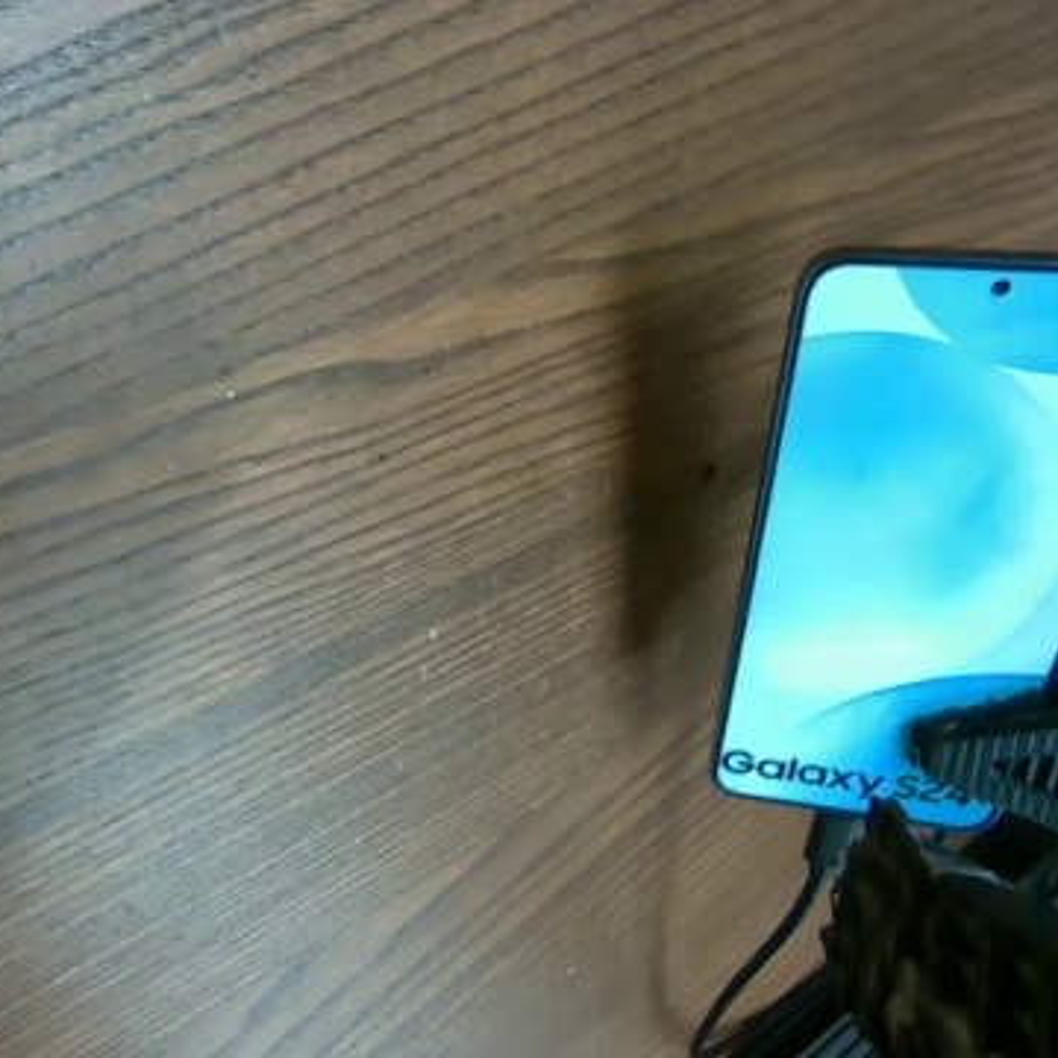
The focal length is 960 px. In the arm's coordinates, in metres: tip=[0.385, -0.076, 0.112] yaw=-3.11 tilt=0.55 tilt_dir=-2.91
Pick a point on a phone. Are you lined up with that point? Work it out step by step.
Phone: pixel (985, 368)
Spot straight below the gripper: (94, 516)
Offset right in the image: about 0.165 m
Offset up in the image: about 0.030 m
Image right, in the arm's axes = (cos(yaw), sin(yaw)) = (cos(-3.11), sin(-3.11)) = (-1.000, -0.032)
Image up, in the arm's axes = (-sin(yaw), cos(yaw)) = (0.032, -1.000)
Move = offset right * image right + offset up * image up = 0.165 * (-1.000, -0.032) + 0.030 * (0.032, -1.000) = (-0.164, -0.035) m
New position = tip + move = (0.385, -0.076) + (-0.164, -0.035) = (0.221, -0.111) m
Distance to move = sqrt((-0.164)^2 + (-0.035)^2) = 0.168 m
Lined up (within 0.02 m)? 0.168 >= 0.02, so no
